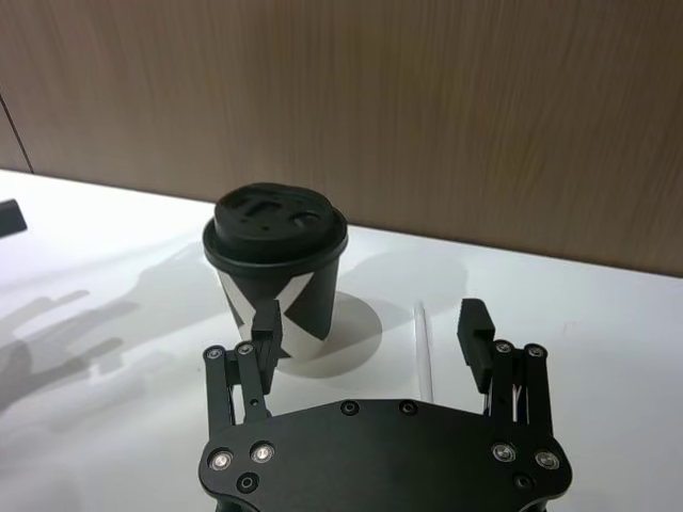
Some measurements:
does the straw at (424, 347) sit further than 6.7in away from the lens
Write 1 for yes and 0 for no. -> 1
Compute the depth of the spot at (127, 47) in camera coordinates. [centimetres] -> Maybe 43cm.
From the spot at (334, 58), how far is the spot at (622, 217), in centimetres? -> About 29cm.
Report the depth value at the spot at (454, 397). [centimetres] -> 28cm from the camera.
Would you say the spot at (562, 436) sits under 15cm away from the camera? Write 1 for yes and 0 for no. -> 0
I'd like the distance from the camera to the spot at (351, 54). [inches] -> Estimated at 14in.
